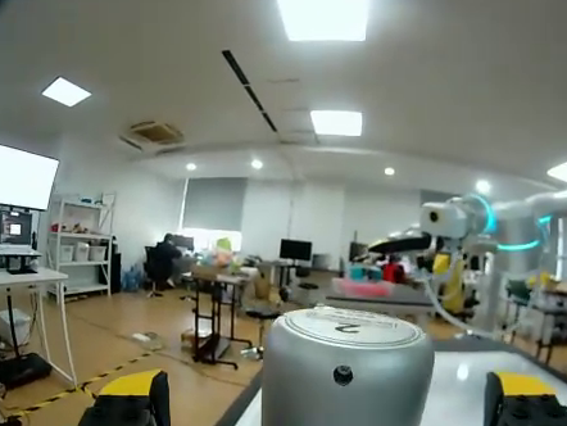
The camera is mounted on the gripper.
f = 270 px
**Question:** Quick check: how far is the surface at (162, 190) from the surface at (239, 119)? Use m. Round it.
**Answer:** About 2.77 m.

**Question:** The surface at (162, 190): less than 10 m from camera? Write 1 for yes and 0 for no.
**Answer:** 1

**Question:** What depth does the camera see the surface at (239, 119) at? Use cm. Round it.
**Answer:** About 348 cm.

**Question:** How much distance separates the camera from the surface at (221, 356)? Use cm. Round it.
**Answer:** About 218 cm.

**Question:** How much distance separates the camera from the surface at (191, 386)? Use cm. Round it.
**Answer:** About 156 cm.

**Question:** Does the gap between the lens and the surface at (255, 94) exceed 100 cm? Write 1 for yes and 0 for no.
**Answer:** 1

